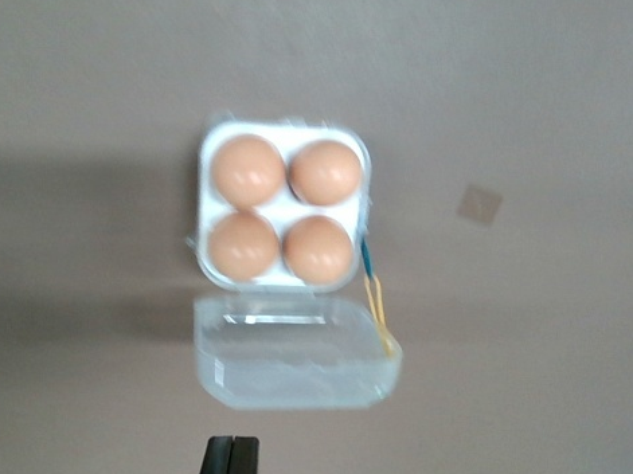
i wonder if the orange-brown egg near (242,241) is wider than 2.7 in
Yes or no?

No.

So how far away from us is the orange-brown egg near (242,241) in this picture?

12 in.

